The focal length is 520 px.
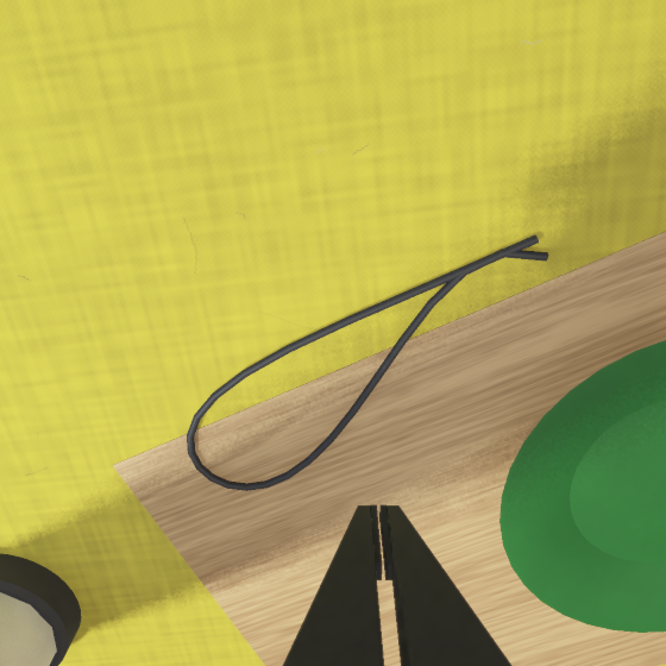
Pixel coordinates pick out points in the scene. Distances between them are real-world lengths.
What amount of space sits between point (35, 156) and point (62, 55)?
0.144 feet

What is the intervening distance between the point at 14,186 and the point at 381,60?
17.0 centimetres

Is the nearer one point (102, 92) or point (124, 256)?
point (102, 92)

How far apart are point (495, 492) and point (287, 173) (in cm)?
20.8

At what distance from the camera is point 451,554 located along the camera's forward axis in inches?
12.38

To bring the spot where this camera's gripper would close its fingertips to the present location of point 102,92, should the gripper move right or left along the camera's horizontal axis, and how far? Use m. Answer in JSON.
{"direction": "left", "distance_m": 0.110}

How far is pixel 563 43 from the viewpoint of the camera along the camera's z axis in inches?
8.34

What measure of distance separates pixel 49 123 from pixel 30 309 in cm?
8.9

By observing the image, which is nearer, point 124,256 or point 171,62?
point 171,62

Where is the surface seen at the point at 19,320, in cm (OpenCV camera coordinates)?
(-15.5, -0.6, 25.8)

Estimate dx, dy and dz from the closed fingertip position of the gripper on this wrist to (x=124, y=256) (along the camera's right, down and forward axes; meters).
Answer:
(-0.112, -0.089, 0.090)

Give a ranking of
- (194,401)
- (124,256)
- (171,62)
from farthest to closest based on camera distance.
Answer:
(194,401)
(124,256)
(171,62)

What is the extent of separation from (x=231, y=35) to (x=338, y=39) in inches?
1.70

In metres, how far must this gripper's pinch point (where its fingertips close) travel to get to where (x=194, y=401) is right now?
0.149

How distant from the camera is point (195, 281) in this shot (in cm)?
25.0

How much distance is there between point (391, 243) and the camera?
0.243m

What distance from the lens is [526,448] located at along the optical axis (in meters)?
0.265

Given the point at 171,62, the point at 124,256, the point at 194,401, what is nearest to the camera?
the point at 171,62

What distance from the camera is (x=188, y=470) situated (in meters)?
0.292

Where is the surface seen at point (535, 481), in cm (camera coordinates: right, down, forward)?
(10.8, 7.9, 27.8)

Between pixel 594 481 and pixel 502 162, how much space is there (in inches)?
7.14

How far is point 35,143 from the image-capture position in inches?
8.93

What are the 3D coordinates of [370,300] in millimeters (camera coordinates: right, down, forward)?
(18, -16, 254)

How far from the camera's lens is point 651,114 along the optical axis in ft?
0.728

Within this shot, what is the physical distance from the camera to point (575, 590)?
1.008ft

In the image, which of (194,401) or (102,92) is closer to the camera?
(102,92)
